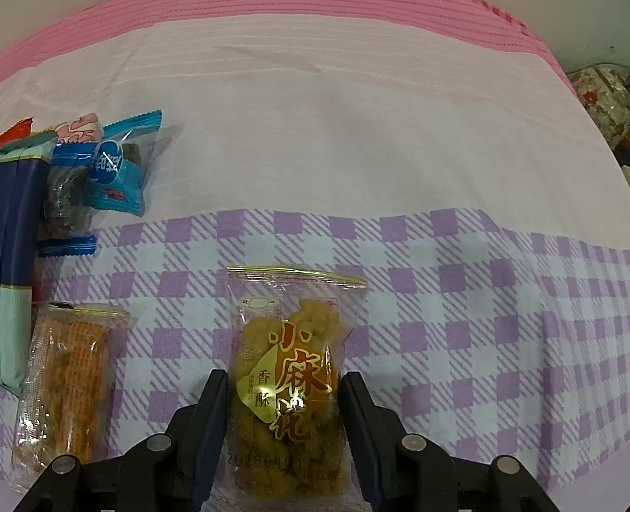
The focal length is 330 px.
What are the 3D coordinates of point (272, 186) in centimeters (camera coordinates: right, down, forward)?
(-2.1, -3.6, 16.6)

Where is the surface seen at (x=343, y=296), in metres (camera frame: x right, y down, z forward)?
(0.011, 0.016, 0.131)

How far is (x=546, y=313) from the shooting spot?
0.492 feet

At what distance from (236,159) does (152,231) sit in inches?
2.34

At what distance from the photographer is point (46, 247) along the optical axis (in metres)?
0.137

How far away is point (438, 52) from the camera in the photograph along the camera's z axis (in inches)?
10.21

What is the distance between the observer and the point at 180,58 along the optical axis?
21.6 centimetres

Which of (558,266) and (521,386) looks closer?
(521,386)

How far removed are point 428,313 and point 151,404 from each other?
0.131 metres

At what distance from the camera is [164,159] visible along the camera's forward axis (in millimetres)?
169

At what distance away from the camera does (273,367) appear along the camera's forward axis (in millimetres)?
99

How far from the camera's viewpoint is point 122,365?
0.121 metres

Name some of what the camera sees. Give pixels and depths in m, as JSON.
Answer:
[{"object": "orange snack packet", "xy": [68, 388], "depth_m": 0.101}]

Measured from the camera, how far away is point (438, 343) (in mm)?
141

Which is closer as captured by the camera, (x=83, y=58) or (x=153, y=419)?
(x=153, y=419)

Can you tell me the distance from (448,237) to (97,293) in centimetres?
17.9

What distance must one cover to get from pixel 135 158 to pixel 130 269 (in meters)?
0.062

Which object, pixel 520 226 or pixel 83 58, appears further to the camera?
pixel 83 58
